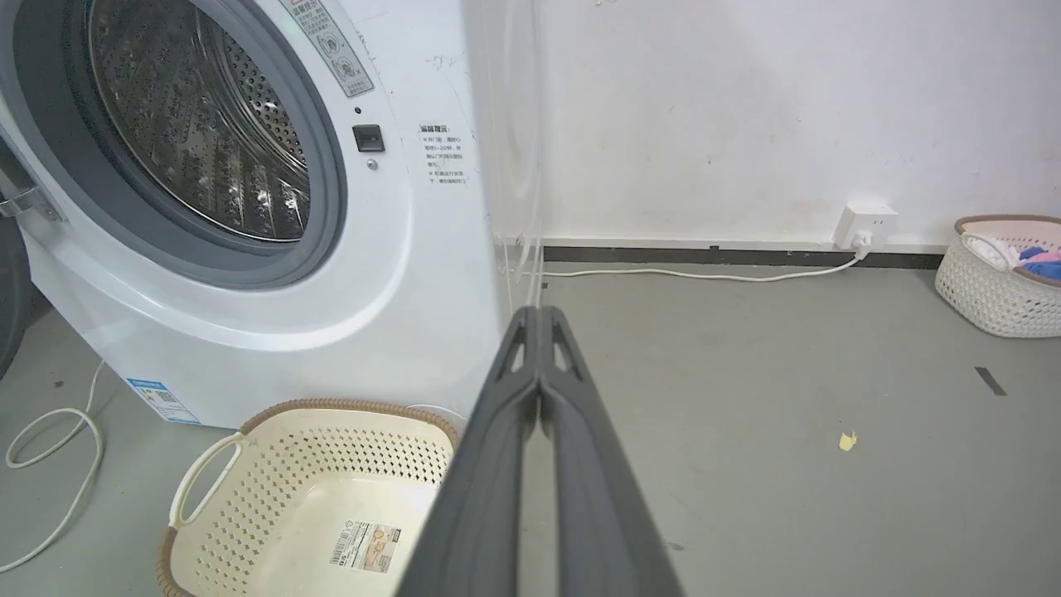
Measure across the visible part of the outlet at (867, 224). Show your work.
Physical size ≈ 11.4 cm
Edge pixels: (838, 224), (895, 225)
Size in the image = sqrt((895 - 838)^2 + (225 - 224)^2) = 57 px
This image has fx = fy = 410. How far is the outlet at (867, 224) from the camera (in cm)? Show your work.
Depth = focal length * physical size / size in the image = 410 * 11.4 / 57 = 82.0 cm
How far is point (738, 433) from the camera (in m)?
0.625
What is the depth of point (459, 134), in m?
0.304
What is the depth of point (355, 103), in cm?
31.7
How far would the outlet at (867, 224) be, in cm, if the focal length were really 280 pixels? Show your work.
Depth = focal length * physical size / size in the image = 280 * 11.4 / 57 = 56.0 cm
